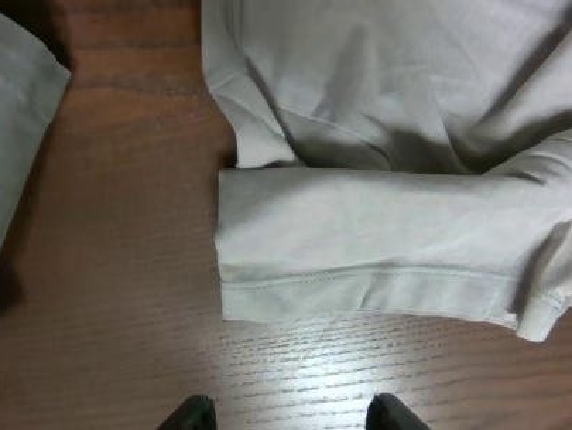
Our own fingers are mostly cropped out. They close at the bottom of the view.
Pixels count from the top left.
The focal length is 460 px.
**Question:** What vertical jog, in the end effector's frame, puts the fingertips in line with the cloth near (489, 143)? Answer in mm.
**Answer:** Up: 28 mm

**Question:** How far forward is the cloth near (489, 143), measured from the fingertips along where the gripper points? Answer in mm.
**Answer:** 132 mm

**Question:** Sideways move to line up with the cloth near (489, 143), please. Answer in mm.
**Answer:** Right: 87 mm

